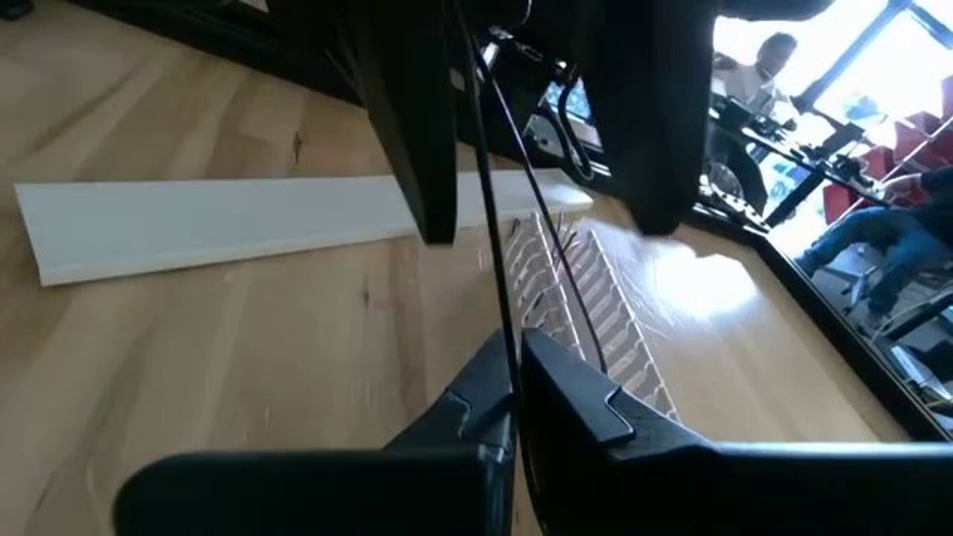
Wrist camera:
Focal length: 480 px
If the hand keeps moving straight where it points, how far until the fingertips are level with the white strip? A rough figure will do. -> Estimated 10 cm.
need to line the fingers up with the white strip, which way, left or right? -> Left!
